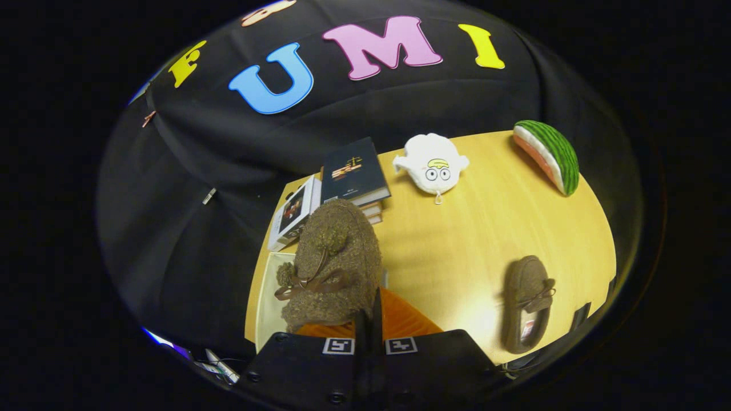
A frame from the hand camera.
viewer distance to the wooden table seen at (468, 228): 0.39 m
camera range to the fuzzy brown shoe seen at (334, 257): 0.13 m
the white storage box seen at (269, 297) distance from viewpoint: 0.28 m
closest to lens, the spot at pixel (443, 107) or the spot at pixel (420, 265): the spot at pixel (420, 265)
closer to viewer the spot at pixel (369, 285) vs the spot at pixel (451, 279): the spot at pixel (369, 285)
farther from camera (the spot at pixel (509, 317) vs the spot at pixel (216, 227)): the spot at pixel (216, 227)
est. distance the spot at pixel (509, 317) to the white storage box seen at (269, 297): 0.46 m
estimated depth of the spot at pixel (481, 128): 0.65 m
